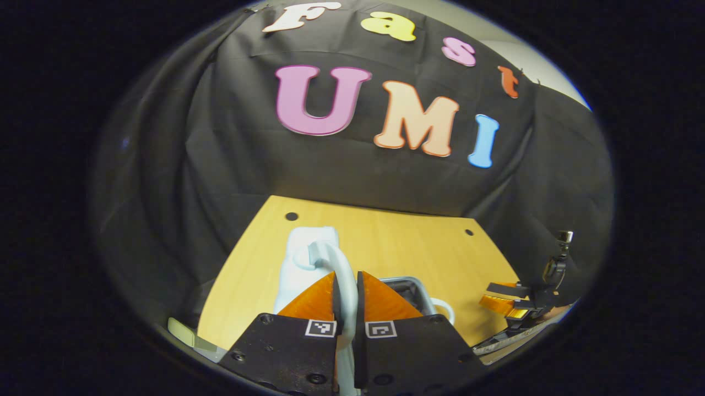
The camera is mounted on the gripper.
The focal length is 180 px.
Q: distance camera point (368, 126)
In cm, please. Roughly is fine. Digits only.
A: 56
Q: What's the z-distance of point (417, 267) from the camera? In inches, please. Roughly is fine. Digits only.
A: 20
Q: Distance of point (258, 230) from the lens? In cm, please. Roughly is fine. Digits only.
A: 54
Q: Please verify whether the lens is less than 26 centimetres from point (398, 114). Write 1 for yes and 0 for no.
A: 0
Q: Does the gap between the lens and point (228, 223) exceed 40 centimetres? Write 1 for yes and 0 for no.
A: 1
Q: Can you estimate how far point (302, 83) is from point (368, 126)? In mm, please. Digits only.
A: 291
